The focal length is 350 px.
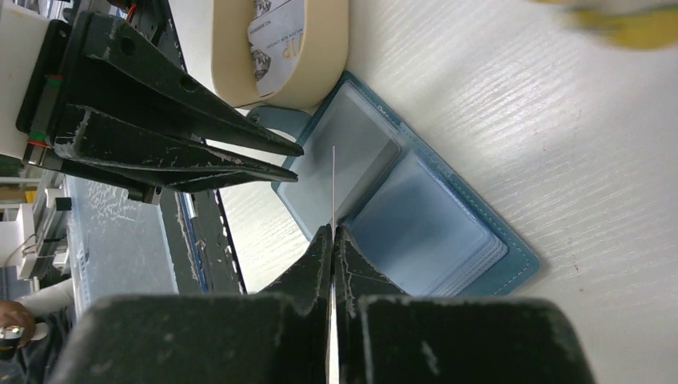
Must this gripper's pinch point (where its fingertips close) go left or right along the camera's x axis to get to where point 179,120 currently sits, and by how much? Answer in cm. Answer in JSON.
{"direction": "left", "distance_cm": 8.5}

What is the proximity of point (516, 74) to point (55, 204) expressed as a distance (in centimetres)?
82.6

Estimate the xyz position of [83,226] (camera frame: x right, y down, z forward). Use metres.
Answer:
(-0.467, 0.062, 0.631)

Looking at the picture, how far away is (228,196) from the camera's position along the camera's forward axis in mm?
318

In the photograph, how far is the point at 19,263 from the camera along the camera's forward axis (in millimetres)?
823

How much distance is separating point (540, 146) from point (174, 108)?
177 millimetres

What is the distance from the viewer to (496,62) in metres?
0.163

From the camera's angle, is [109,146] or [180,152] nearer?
[109,146]

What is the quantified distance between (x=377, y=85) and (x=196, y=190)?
0.135 m

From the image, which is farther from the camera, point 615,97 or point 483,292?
point 483,292

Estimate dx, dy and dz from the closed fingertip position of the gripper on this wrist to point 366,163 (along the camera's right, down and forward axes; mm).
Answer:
(19, -34, 54)

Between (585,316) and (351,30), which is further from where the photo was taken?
(351,30)

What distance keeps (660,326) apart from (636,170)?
0.190 ft

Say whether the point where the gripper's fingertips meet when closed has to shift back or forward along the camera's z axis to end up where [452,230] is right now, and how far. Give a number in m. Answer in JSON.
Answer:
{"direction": "forward", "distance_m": 0.019}

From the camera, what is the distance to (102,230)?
1.820 ft

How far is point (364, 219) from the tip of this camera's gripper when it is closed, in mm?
56

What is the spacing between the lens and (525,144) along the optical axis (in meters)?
0.155

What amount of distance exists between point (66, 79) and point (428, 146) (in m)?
0.166

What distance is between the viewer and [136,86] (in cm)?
16.3

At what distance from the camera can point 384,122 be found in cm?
19.6

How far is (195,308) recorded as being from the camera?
0.110ft

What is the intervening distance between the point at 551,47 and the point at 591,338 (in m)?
0.123

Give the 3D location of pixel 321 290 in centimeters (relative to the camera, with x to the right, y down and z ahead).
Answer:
(-0.4, 2.3, 8.0)

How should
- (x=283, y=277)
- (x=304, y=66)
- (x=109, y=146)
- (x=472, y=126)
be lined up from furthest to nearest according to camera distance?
(x=304, y=66), (x=472, y=126), (x=109, y=146), (x=283, y=277)

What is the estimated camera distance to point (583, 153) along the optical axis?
0.141 metres

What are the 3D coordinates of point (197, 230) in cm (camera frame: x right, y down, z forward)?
(-14.3, 3.8, 35.3)

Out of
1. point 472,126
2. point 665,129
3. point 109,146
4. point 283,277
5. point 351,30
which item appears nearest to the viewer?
point 283,277
